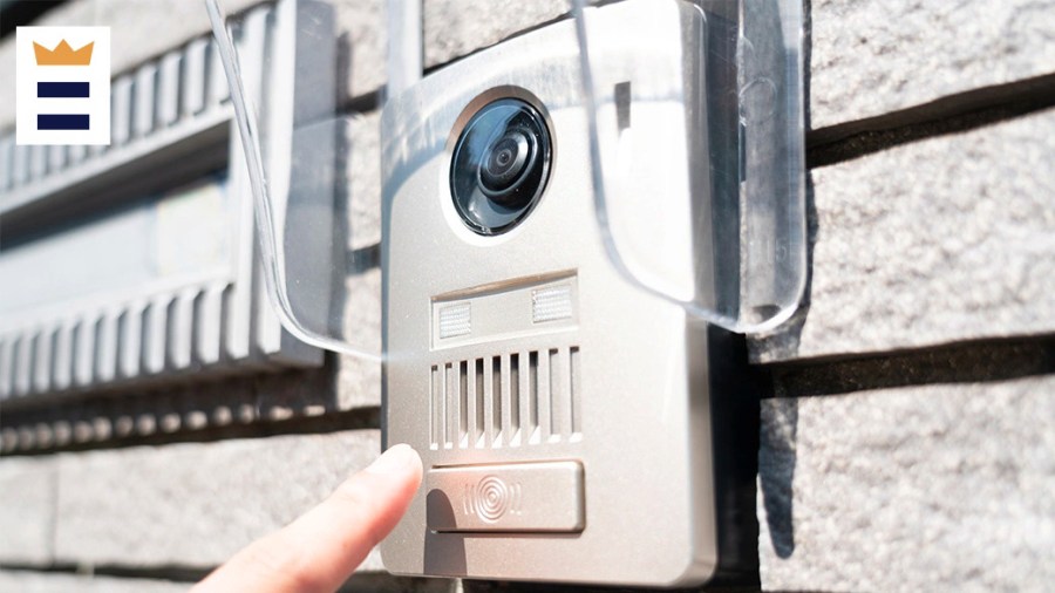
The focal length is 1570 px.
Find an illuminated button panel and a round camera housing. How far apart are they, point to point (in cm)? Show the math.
Illuminated button panel: at (506, 498), depth ≈ 41.7 cm
Round camera housing: at (501, 165), depth ≈ 44.1 cm
Gap in the image plane ≈ 9.0 cm
Depth gap = 44.1 − 41.7 = 2.4 cm
Total distance = √(gap in the image plane² + depth gap²) = √(9.0² + 2.4²) = 9.3 cm
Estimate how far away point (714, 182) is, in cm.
40.8
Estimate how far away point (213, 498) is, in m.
0.578
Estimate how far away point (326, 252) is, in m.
0.493
